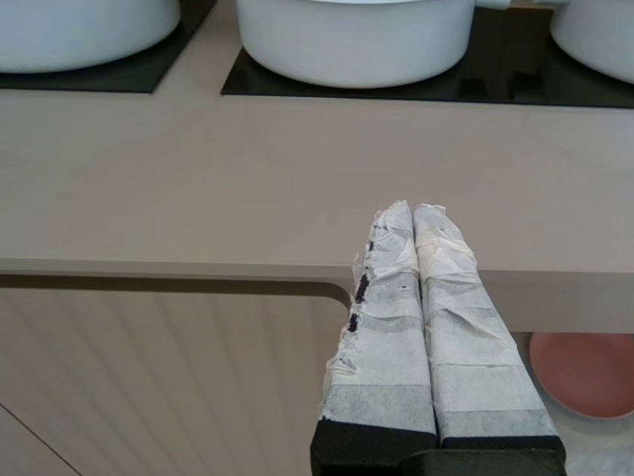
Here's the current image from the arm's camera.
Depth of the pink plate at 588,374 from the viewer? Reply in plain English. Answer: In camera coordinates, the pink plate at 588,374 has a depth of 28.5 in.
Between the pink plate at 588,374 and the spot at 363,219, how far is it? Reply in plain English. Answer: The spot at 363,219 and the pink plate at 588,374 are 22.3 in apart.
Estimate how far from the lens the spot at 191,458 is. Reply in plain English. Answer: Judging by eye, the spot at 191,458 is 26.4 in from the camera.
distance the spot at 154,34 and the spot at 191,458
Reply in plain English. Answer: The estimated distance from the spot at 191,458 to the spot at 154,34 is 22.9 in.
